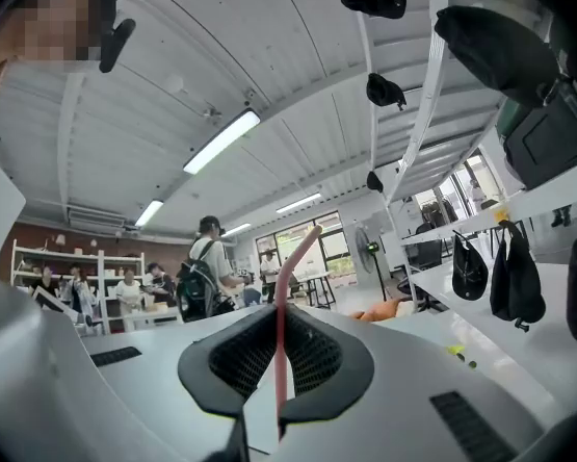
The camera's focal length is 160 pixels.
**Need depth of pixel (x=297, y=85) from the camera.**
Approximately 1.44 m.

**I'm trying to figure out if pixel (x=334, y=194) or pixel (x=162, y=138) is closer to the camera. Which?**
Pixel (x=162, y=138).

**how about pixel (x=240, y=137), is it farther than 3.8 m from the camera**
No.

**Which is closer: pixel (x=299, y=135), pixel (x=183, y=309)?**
Pixel (x=183, y=309).

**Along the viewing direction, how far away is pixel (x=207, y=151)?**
Approximately 1.63 m.

